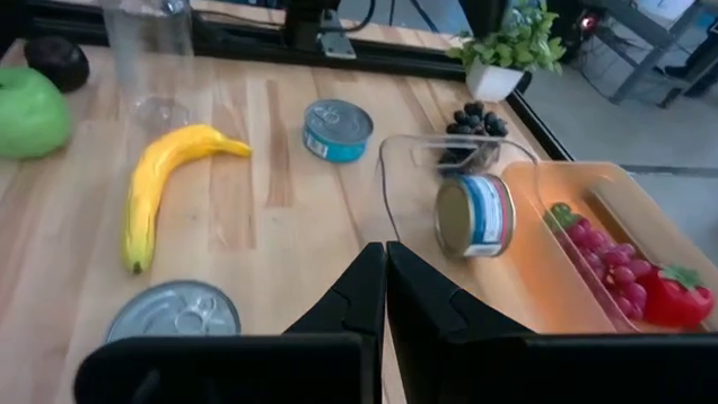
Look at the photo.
point (243, 31) depth value:
21.7 inches
point (160, 327) / point (414, 246) distance:
9.5 inches
camera range to point (469, 99):
24.8 inches
point (138, 167) camera depth:
12.8 inches
d(point (243, 31), point (46, 114)):
12.3 inches
range to point (160, 327):
9.9 inches
depth to point (414, 246):
15.3 inches
